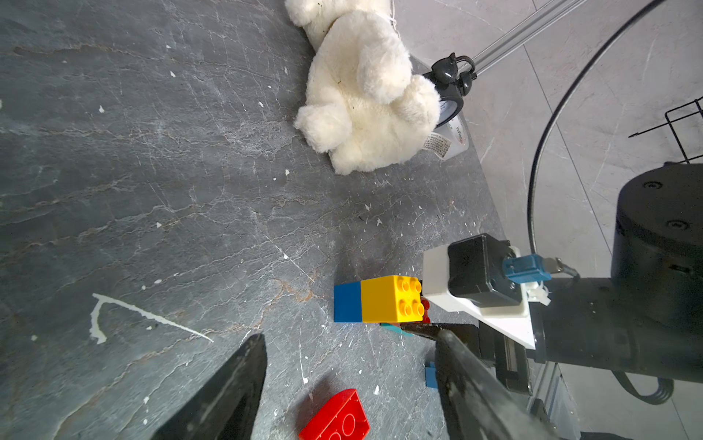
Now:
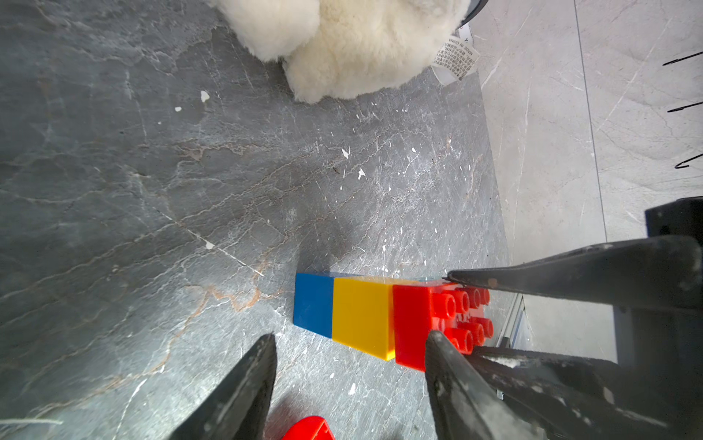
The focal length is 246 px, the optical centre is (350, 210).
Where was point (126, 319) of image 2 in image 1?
[244, 291]
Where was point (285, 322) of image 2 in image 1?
[327, 318]
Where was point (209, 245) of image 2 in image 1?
[285, 256]
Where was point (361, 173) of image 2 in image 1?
[379, 221]
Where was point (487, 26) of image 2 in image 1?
[478, 115]
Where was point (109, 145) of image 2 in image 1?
[244, 196]
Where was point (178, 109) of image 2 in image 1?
[274, 179]
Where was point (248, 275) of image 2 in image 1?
[306, 280]
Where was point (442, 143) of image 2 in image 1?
[445, 203]
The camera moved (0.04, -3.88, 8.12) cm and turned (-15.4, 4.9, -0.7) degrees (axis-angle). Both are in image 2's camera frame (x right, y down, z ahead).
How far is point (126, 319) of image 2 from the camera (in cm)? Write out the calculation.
Match in image 1: (244, 291)
Lens distortion: small
Corrected for the turn = (244, 291) rotated by (15.4, -4.9, 0.7) degrees = (223, 223)
Disparity in x = 223 - 126 = 97 px
Pixels from centre = 223 - 350 = -127 px
Depth = (focal length * move right - pixels from centre * move ahead) / disparity = (246 * 0.04 - (-127) * 8.12) / 97 = (9.84 - (-1031.24)) / 97 = 1041.08 / 97 = 10.7 cm
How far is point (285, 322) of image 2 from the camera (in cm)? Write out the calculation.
Match in image 1: (327, 318)
Lens distortion: small
Corrected for the turn = (327, 318) rotated by (15.4, -4.9, 0.7) degrees = (307, 246)
Disparity in y = 246 - 322 = -76 px
Pixels from centre = 246 - 210 = 36 px
Depth = (focal length * move down - pixels from centre * move ahead) / disparity = (246 * (-3.88) - 36 * 8.12) / (-76) = (-954.48 - 292.32) / (-76) = -1246.8 / (-76) = 16.4 cm
